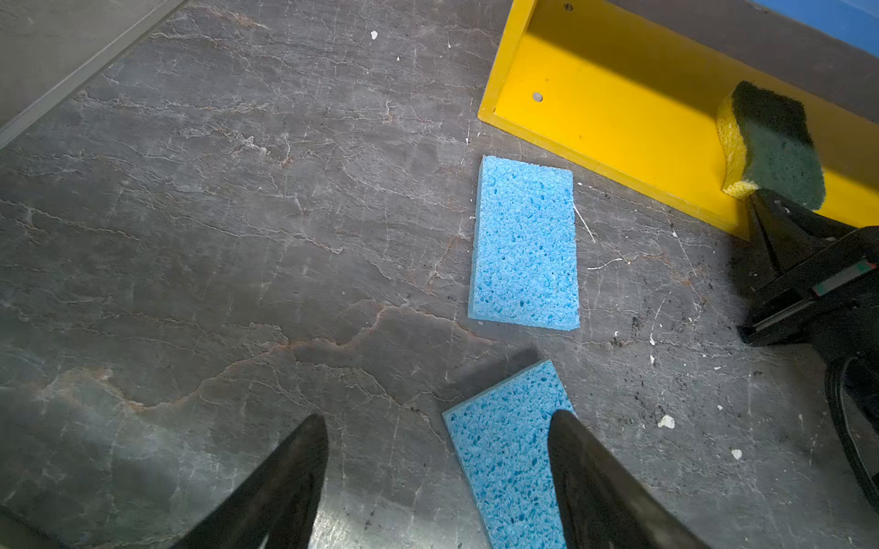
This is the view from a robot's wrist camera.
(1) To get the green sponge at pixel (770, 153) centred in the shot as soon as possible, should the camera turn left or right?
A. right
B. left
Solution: A
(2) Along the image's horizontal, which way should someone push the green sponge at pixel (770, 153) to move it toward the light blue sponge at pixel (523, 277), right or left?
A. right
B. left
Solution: B
